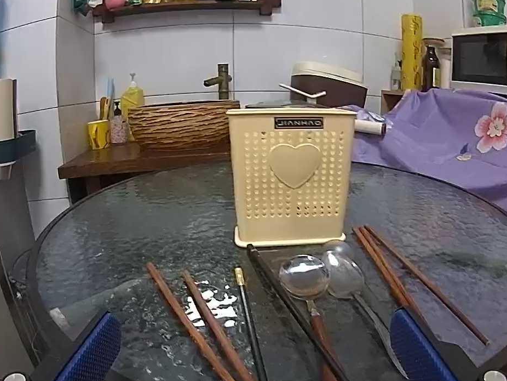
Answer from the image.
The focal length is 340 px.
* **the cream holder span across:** 130 mm
